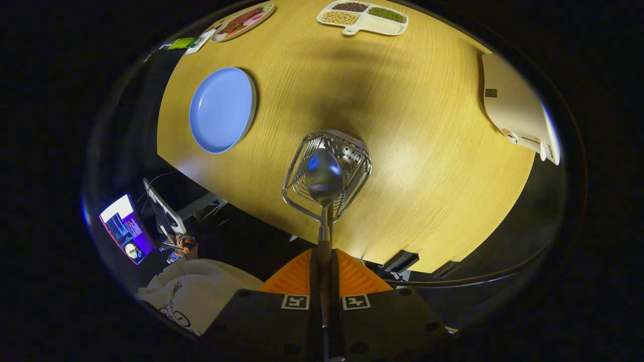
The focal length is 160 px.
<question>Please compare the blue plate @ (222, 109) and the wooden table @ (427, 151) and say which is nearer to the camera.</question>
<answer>Going with the wooden table.</answer>
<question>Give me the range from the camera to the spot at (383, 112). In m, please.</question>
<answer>The spot at (383, 112) sits about 0.203 m away.</answer>
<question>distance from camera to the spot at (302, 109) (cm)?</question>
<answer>Approximately 23.0 cm.</answer>
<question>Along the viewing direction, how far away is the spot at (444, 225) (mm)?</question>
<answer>I'd say 252 mm.</answer>
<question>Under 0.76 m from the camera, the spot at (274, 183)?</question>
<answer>Yes</answer>
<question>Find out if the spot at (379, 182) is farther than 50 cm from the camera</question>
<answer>No</answer>
